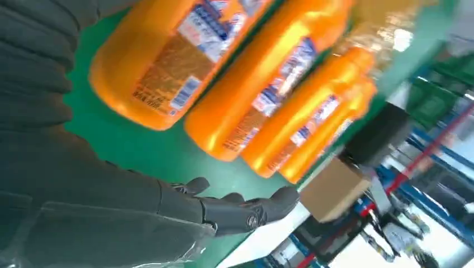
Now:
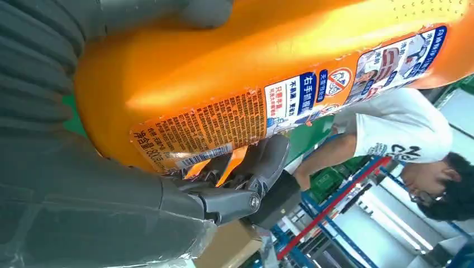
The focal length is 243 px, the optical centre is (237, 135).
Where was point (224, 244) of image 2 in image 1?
[331, 187]
